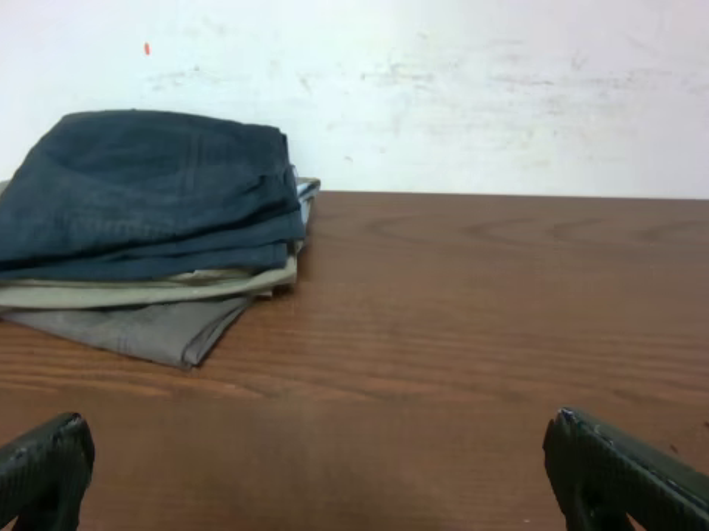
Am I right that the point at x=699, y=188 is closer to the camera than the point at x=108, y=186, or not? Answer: no
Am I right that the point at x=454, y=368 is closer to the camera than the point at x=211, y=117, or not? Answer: yes
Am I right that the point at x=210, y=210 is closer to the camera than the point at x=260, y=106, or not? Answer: yes
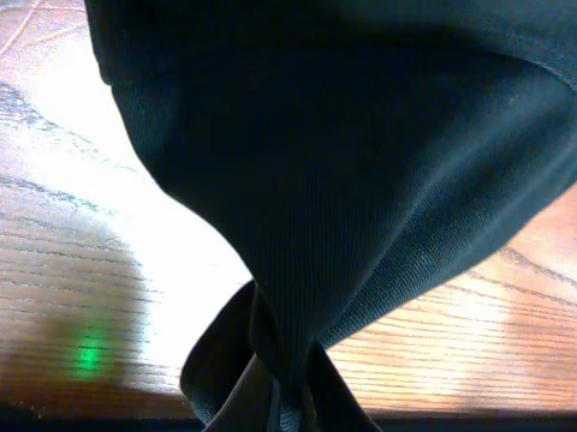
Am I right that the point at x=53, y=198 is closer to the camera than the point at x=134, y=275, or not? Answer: yes
